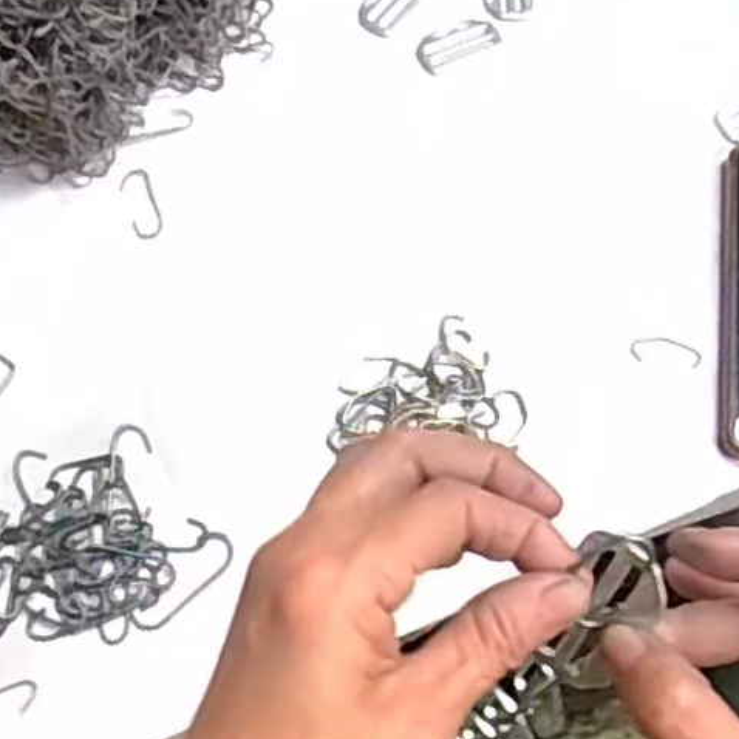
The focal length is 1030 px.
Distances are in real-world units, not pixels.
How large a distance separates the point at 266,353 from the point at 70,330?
0.315 ft

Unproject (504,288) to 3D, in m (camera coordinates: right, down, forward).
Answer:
(0.066, -0.040, 0.505)

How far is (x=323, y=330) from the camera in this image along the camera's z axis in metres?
0.497

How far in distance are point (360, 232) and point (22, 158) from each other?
0.179m

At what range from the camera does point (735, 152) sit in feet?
1.733

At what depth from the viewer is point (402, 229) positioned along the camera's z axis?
1.708 ft

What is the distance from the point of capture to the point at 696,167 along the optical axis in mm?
536

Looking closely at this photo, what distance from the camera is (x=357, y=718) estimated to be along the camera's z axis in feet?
0.772

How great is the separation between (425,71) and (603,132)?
0.332 ft

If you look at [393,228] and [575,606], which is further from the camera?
[393,228]

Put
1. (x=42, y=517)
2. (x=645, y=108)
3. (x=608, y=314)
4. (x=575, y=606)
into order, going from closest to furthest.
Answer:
(x=575, y=606) < (x=42, y=517) < (x=608, y=314) < (x=645, y=108)

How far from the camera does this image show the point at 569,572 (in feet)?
0.855

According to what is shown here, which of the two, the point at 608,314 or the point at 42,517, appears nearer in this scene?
the point at 42,517

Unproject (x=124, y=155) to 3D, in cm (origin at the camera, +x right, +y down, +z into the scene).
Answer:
(-12.8, -11.2, 53.4)

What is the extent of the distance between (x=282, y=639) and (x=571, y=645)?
9.1cm

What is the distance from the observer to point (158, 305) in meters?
0.503

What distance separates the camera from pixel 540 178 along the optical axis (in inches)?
21.05

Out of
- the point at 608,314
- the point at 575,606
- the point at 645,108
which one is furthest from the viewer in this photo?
the point at 645,108

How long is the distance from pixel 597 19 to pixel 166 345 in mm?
300

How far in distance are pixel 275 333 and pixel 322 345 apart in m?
0.024

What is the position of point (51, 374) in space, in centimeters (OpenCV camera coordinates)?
(-15.1, 0.3, 48.6)

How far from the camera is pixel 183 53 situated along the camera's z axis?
552 mm

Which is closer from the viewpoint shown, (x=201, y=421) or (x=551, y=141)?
(x=201, y=421)
